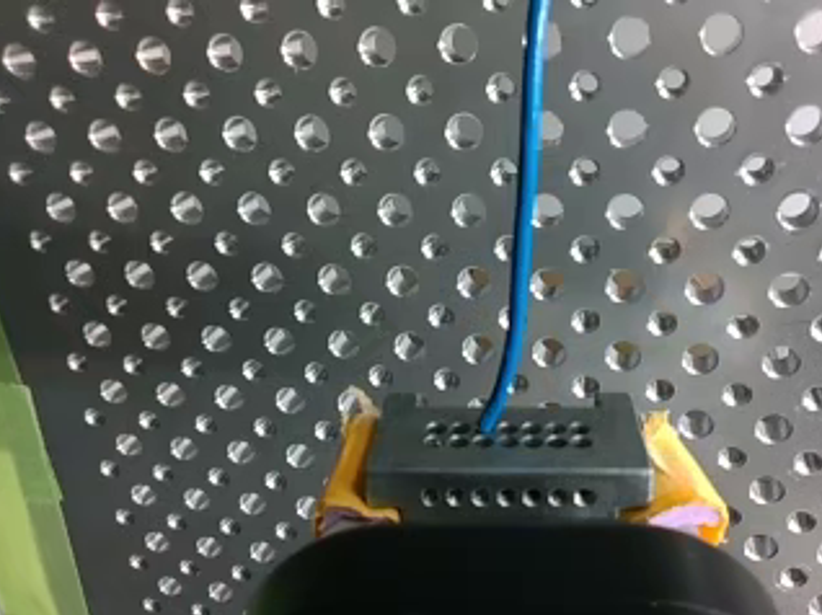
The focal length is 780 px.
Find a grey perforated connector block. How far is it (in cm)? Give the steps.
Position in the image: (562, 463)
Opposite edges: (367, 460), (647, 457)
Size in pixels = sqrt((647 - 367)^2 + (460 - 457)^2) = 280 px
Real size: about 3.9 cm
Depth = focal length * real size / size in pixels = 780 * 3.9 / 280 = 10.9 cm
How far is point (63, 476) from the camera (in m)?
0.271
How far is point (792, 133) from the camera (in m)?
0.181
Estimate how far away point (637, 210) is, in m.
0.194
